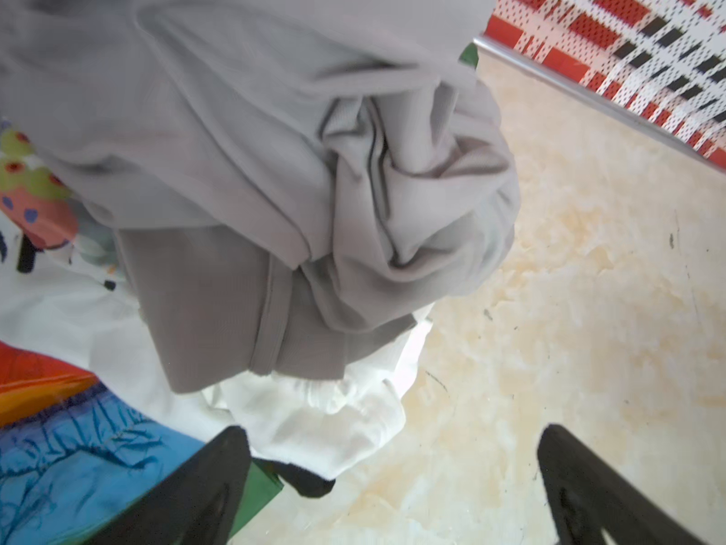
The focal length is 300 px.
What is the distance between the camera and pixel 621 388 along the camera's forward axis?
0.945 ft

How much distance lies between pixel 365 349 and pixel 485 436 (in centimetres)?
16.0

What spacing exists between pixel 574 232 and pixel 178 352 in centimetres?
36.4

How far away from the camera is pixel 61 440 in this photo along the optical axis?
0.533 feet

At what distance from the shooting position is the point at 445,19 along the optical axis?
11.3 centimetres

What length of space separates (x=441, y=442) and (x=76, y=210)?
24.6 cm

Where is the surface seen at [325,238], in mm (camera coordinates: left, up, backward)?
(13, 12, -116)

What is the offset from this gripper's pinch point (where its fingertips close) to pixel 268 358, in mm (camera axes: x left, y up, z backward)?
(46, 18, -35)

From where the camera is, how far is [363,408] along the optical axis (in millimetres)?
180

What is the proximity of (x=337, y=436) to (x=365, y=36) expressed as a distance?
0.549ft

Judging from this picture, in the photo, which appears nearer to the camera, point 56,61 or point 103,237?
point 56,61

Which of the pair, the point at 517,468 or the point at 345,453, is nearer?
the point at 345,453

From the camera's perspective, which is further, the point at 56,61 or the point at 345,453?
the point at 345,453

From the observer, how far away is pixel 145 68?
0.098 metres

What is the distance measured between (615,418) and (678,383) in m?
0.112

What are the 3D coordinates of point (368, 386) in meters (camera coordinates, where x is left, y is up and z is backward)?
(-0.004, -0.057, -0.164)

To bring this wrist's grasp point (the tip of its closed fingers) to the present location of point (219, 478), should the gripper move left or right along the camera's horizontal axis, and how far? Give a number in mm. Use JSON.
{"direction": "left", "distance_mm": 46}

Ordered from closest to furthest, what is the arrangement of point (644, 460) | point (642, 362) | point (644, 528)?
point (644, 528), point (644, 460), point (642, 362)

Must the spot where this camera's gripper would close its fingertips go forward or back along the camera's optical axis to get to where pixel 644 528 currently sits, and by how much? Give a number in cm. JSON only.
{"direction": "back", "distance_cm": 4.1}

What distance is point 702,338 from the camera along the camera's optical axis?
13.30 inches

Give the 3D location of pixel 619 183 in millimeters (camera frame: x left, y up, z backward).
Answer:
(-324, 105, -352)

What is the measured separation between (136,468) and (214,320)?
0.104 metres

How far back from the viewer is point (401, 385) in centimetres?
21.9

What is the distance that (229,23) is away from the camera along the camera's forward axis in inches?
3.62

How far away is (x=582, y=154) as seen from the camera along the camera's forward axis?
344mm

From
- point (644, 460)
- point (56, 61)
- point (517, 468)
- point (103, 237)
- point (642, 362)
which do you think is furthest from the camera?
point (642, 362)

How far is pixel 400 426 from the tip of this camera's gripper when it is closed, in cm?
11.8
